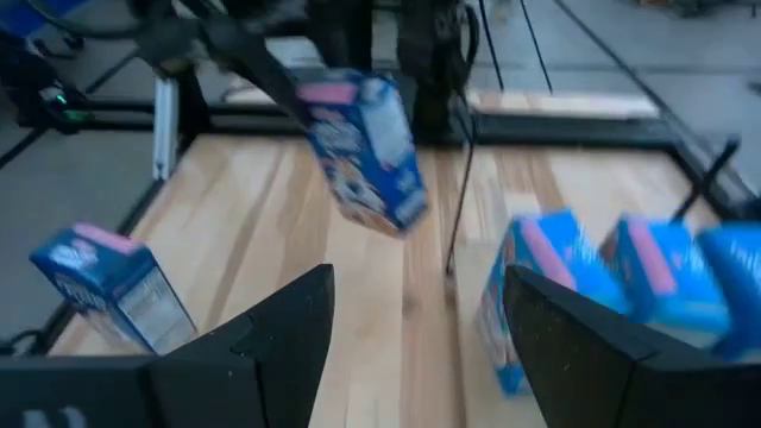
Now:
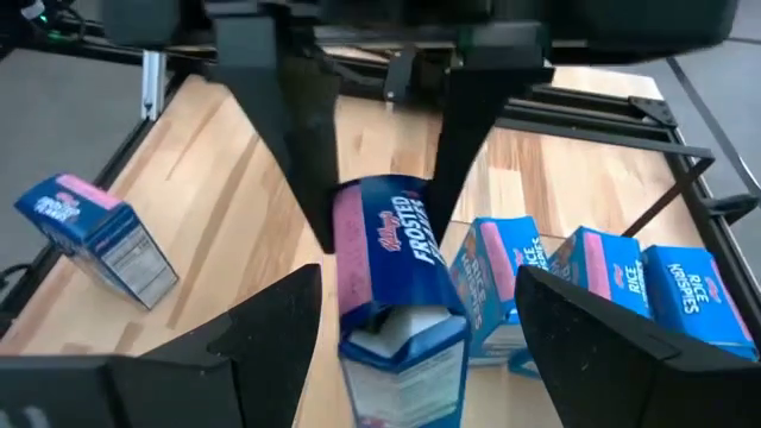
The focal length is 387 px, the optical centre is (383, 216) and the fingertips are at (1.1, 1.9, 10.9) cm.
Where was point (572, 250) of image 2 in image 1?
[618, 243]
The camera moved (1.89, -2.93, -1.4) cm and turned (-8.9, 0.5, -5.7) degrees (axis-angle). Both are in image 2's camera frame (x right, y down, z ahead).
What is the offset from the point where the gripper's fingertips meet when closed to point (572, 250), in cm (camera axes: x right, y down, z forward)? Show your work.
Match in image 1: (618, 243)
Lens distortion: small
Without the rotation = (618, 243) rotated by (8.9, -0.5, 5.7) degrees = (612, 206)
Parallax in y = 206 − 250 = -44 px
Pixels from centre = 206 − 216 = -10 px
Depth = (focal length × move down − pixels from centre × move ahead) ÷ parallax = (387 × (-2.93) − (-10) × (-1.4)) ÷ (-44) = (-1133.91 − 14) ÷ (-44) = -1147.91 ÷ (-44) = 26.1 cm
Right of the camera = (x − centre x) × depth ÷ focal length = (572 − 383) × 26.1 ÷ 387 = 12.7 cm
Down from the camera = (y − centre y) × depth ÷ focal length = (250 − 216) × 26.1 ÷ 387 = 2.3 cm
Offset = (right, down, depth) − fingertips = (12.7, 2.3, 26.1) − (1.1, 1.9, 10.9) = (11.6, 0.4, 15.2) cm
Between the fingers? no
